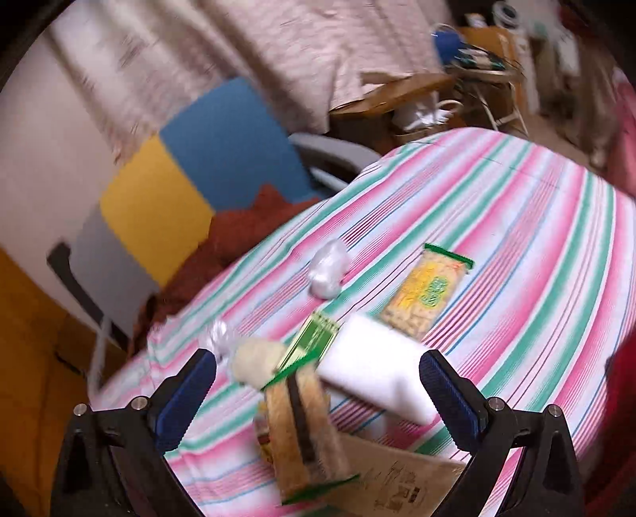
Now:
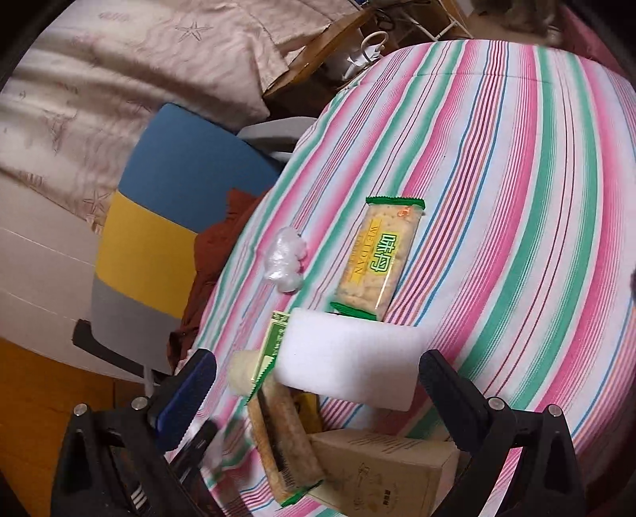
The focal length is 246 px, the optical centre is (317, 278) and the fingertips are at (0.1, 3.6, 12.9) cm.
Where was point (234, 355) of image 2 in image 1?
[241, 340]
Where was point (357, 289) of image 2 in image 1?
[404, 314]
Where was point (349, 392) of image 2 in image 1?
[386, 398]
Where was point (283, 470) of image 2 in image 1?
[310, 462]
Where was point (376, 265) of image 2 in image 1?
[425, 299]
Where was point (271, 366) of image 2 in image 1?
[306, 359]
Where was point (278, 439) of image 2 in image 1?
[312, 431]
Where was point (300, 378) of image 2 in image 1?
[345, 375]
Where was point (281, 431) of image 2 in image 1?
[316, 423]
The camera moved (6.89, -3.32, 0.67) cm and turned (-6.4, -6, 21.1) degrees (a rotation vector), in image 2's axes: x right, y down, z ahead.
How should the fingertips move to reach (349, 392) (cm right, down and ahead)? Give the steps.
Match in image 1: (386, 398)
Lens distortion: too large to triangulate
Depth by eye ≈ 14.8 cm
Right of the camera ≈ 2.2 cm
Down from the camera ≈ 7.4 cm
Offset = (right, down, depth) − fingertips = (2.2, 7.4, 14.8) − (0.1, 3.6, 12.9) = (2.1, 3.8, 1.9) cm
Between the fingers? no
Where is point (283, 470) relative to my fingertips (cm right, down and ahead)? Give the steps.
Match in image 1: (310, 462)
Lens distortion: too large to triangulate
Depth by eye ≈ 12.1 cm
Right of the camera ≈ -2.2 cm
Down from the camera ≈ 12.3 cm
Offset = (right, down, depth) − fingertips = (-2.2, 12.3, 12.1) − (0.1, 3.6, 12.9) = (-2.3, 8.7, -0.8) cm
Between the fingers? no
